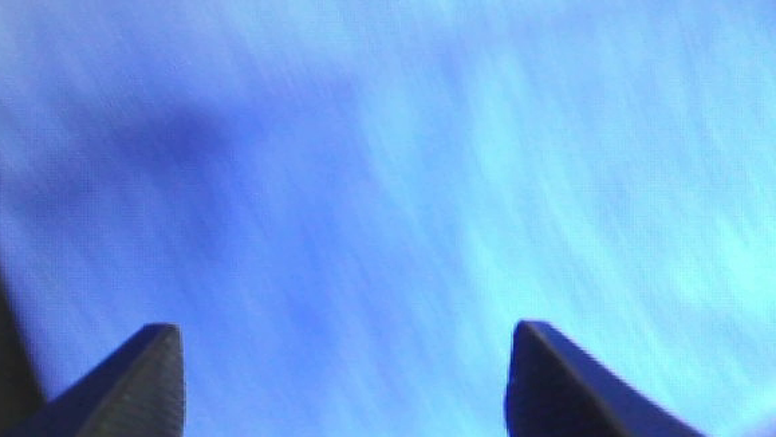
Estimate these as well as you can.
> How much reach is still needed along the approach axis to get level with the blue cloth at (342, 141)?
about 3.2 in
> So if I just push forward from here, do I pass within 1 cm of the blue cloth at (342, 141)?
no
